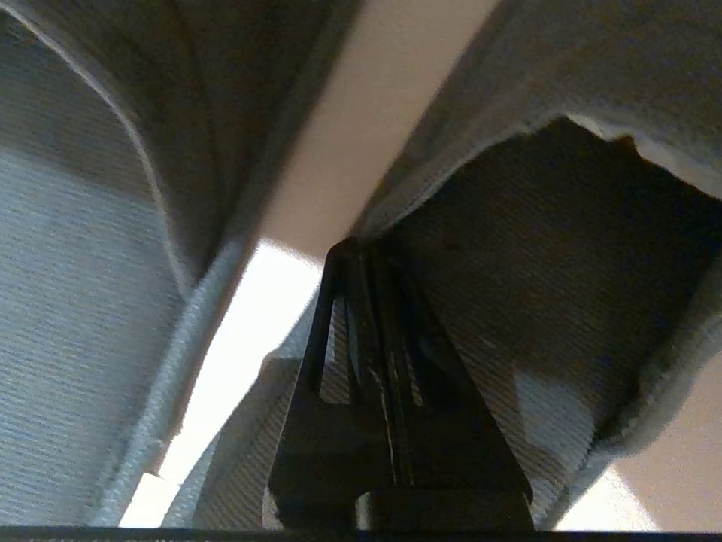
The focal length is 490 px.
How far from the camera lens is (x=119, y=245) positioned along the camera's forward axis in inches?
4.87

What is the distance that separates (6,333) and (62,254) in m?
0.026

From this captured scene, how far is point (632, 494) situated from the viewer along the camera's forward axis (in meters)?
0.142

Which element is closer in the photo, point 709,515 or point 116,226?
point 116,226

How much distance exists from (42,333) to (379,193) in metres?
0.098

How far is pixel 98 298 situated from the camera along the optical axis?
12.4 cm

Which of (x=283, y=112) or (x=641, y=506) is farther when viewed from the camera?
(x=641, y=506)

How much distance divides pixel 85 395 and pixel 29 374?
1.6 cm

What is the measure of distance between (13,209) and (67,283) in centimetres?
2.4

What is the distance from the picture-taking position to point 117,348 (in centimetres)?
12.5

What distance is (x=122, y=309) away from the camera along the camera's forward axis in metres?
0.124

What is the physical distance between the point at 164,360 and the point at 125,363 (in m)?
0.011

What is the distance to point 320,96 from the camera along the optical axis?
0.124 m

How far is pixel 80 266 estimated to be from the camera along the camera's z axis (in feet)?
0.404

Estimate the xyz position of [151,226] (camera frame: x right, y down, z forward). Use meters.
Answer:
(-0.056, -0.012, 0.124)

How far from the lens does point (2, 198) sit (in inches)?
4.69

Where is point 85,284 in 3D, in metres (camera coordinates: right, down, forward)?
(-0.074, 0.004, 0.123)

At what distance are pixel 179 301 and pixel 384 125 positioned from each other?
0.072 m

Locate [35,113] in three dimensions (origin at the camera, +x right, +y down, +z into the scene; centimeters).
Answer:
(-8.3, -4.0, 11.7)

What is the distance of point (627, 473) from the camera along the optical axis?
14.1cm
